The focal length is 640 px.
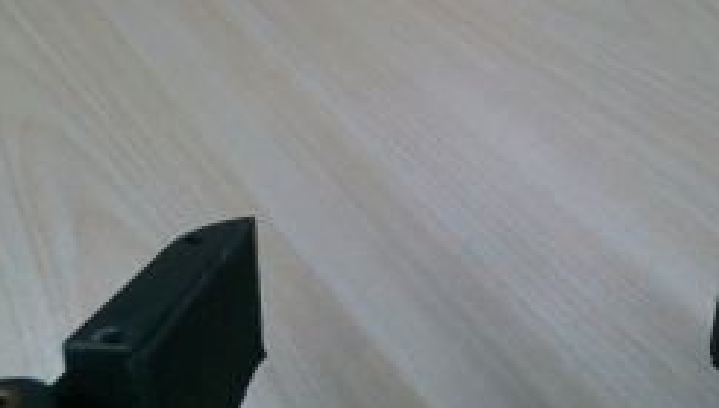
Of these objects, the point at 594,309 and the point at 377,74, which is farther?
the point at 377,74

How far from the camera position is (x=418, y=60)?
19.3 centimetres

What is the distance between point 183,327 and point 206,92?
131 mm

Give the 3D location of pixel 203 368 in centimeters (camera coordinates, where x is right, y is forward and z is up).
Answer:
(-1.9, 7.9, -2.0)

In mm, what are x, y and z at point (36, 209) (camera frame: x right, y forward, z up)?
(-83, 174, -2)

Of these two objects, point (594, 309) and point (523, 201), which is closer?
point (594, 309)

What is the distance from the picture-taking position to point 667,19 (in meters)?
0.192

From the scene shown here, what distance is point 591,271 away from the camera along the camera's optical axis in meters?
0.143

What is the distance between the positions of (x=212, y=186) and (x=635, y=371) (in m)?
0.112

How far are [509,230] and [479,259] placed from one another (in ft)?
0.037

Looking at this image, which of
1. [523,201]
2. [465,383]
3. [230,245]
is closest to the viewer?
[230,245]

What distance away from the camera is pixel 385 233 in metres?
0.156

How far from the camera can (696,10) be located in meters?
0.193

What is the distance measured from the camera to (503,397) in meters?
0.128

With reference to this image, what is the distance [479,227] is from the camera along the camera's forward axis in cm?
15.4

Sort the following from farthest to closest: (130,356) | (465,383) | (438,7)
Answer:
1. (438,7)
2. (465,383)
3. (130,356)

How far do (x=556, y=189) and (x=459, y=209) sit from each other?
2.5cm

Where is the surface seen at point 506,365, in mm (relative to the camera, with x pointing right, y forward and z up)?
(31, 132, -34)

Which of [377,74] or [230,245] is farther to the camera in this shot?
[377,74]

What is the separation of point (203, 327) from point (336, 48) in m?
0.136

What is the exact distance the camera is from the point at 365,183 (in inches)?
6.56

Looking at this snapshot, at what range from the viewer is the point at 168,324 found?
0.233 feet

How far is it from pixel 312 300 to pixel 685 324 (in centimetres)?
8.3
